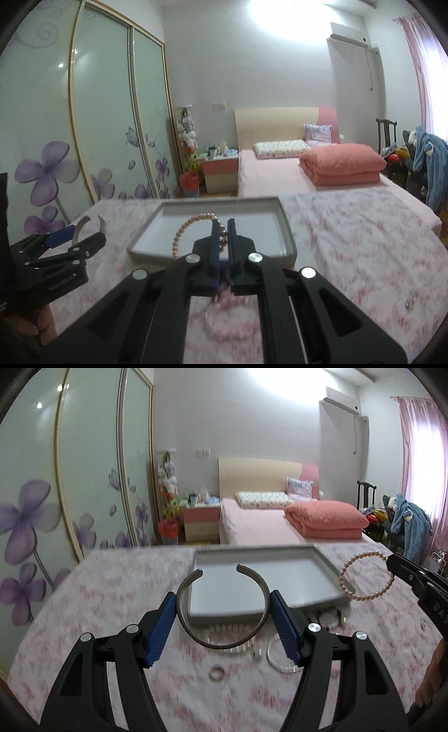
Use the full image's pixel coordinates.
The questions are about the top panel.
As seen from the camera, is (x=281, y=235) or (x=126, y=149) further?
(x=126, y=149)

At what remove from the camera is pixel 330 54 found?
5.384 feet

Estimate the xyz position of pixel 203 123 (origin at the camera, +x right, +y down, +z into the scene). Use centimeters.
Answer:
(-27.6, -82.1, 228.7)

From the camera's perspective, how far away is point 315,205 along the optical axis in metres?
0.423

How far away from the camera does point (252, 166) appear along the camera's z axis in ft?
5.651

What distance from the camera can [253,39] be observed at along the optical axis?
1751mm

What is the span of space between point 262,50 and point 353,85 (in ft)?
4.968

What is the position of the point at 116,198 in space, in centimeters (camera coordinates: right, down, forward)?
(-85.6, 12.6, 119.3)

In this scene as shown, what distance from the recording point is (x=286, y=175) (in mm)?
1425

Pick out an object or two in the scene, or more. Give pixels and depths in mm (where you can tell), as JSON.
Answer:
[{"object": "grey tray", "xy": [287, 230], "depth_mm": 328}, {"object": "blurred pink bead bracelet", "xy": [224, 322]}, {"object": "pink pearl bracelet", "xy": [177, 237]}]

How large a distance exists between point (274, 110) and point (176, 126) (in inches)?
52.49

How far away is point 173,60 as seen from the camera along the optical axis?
1960mm

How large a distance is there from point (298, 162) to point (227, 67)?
1568mm

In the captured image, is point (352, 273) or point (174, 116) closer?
point (352, 273)

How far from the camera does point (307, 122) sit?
80.44 inches

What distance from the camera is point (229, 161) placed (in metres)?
2.103

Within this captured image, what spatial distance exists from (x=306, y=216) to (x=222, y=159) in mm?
1771

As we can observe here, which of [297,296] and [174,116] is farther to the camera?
[174,116]
